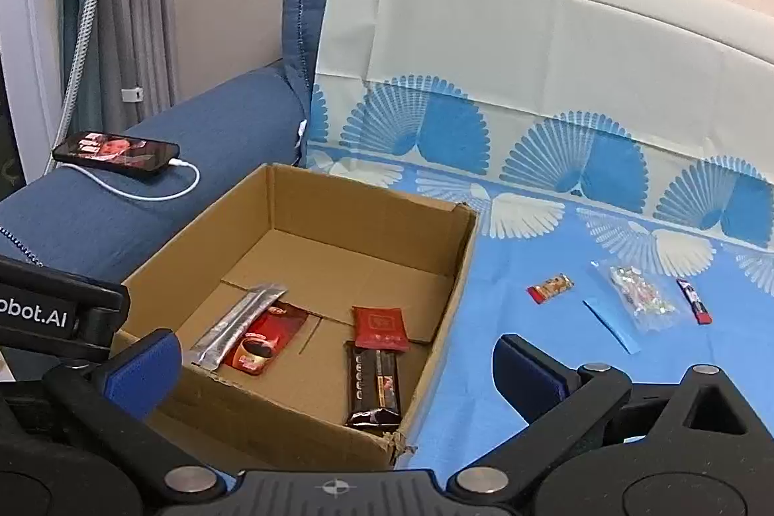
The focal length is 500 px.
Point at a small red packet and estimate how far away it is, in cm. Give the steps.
Pixel: (379, 327)
Edge pixels: (353, 328), (405, 330)
Size in pixels = √((405 − 353)² + (330 − 328)²) = 52 px
Physical size ≈ 5.5 cm
Depth = focal length × physical size ÷ size in pixels = 500 × 5.5 ÷ 52 = 52.9 cm
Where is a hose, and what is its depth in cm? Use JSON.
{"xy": [84, 30], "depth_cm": 81.3}
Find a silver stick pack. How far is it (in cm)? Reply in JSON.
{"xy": [240, 324], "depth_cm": 50.0}
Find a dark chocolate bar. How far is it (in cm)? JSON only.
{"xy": [376, 385], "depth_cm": 44.4}
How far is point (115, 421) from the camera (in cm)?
7.0
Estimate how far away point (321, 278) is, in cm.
60.8
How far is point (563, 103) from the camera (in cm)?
76.7
